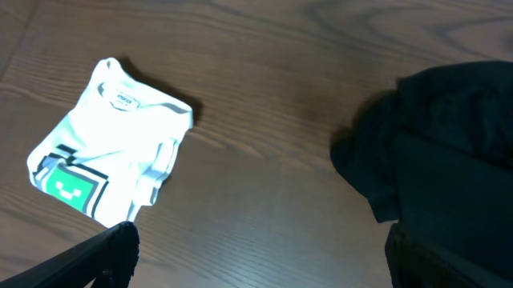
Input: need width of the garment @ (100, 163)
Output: 0.179 m.
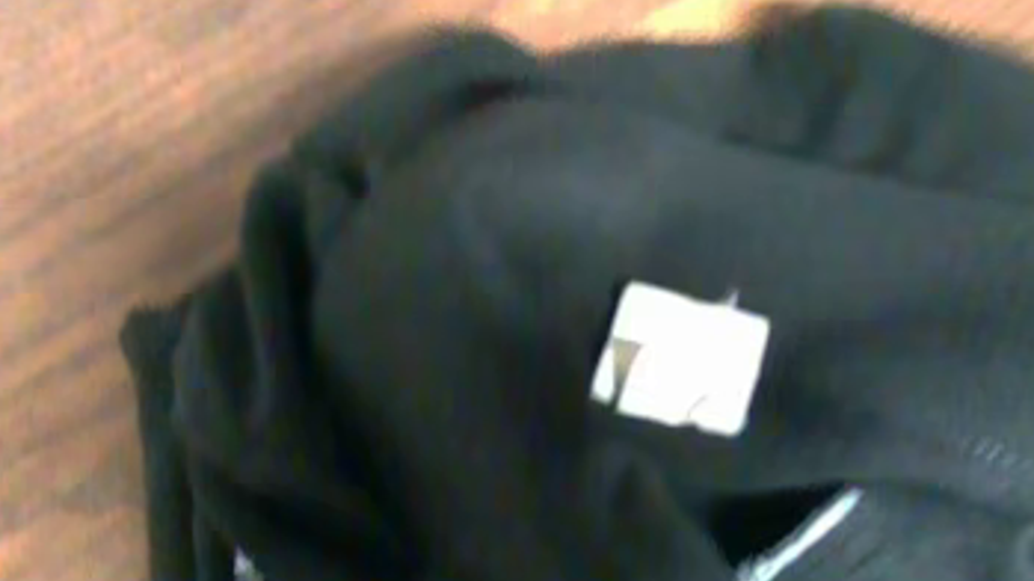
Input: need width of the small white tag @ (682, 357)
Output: 0.030 m.
